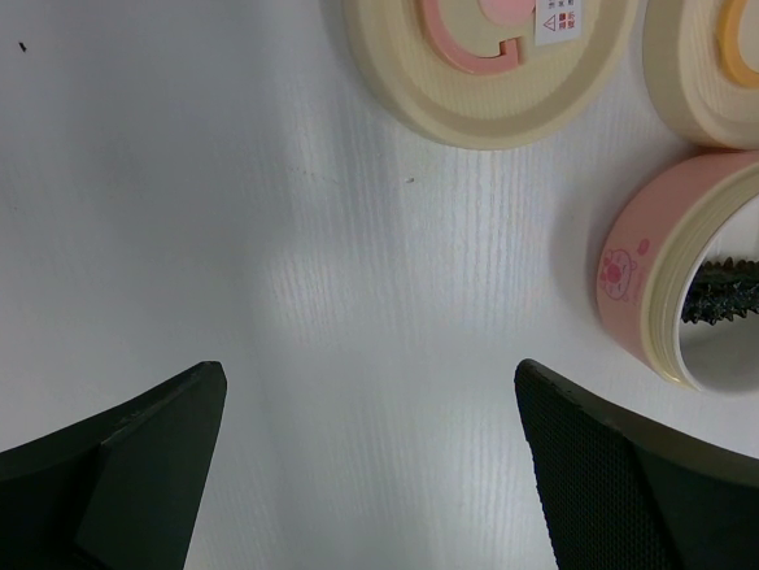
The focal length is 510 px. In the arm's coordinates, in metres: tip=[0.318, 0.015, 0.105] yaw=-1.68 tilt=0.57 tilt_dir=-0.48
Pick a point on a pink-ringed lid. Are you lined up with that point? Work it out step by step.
Pink-ringed lid: at (492, 74)
Where the gripper would land: (322, 285)
Offset right in the picture ~ 0.069 m
Offset up in the picture ~ 0.088 m
Picture right, in the arm's axes = (cos(yaw), sin(yaw)) = (cos(-1.68), sin(-1.68)) = (-0.109, -0.994)
Picture up, in the arm's axes = (-sin(yaw), cos(yaw)) = (0.994, -0.109)
Move = offset right * picture right + offset up * picture up = 0.069 * (-0.109, -0.994) + 0.088 * (0.994, -0.109) = (0.080, -0.078) m
Target = tip + move = (0.318, 0.015) + (0.080, -0.078) = (0.398, -0.063) m
Length of the move = sqrt(0.080**2 + (-0.078)**2) = 0.112 m
Lined up (within 0.02 m)? 0.112 >= 0.02, so no
